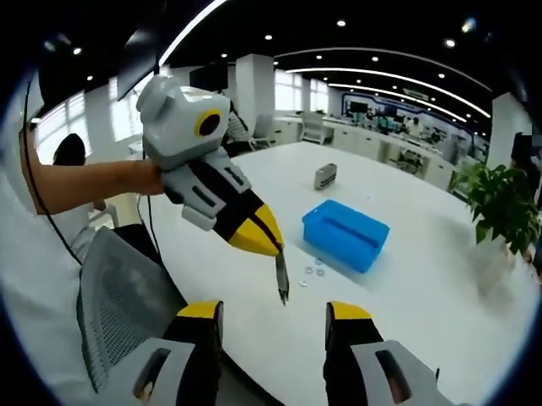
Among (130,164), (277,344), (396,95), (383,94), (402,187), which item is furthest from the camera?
(383,94)

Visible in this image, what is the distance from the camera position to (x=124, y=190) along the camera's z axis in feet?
0.564

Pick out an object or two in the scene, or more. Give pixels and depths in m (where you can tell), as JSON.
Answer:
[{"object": "potted plant", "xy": [500, 199]}, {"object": "blue container", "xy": [346, 233], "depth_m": 0.396}, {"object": "tweezers", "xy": [281, 277]}, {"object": "tabletop", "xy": [423, 288]}, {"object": "washers", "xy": [308, 270], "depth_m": 0.317}]

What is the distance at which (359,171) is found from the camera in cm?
75.4

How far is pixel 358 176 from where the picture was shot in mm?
699

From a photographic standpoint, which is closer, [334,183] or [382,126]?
[334,183]

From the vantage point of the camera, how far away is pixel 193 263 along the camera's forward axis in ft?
1.067

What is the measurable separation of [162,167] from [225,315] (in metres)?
0.227

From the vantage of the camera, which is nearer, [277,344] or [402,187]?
[277,344]

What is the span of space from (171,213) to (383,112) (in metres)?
5.853

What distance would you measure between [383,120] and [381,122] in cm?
8.0

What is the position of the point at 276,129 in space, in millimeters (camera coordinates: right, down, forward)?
(70, -1778, 3361)

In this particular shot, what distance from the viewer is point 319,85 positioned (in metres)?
5.083

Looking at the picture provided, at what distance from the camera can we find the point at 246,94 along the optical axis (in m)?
3.360

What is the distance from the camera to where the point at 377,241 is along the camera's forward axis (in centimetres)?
35.8

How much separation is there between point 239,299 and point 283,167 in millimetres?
600

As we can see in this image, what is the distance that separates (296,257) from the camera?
1.127 feet

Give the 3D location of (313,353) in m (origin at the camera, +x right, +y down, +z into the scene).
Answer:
(0.056, 0.189, 0.191)
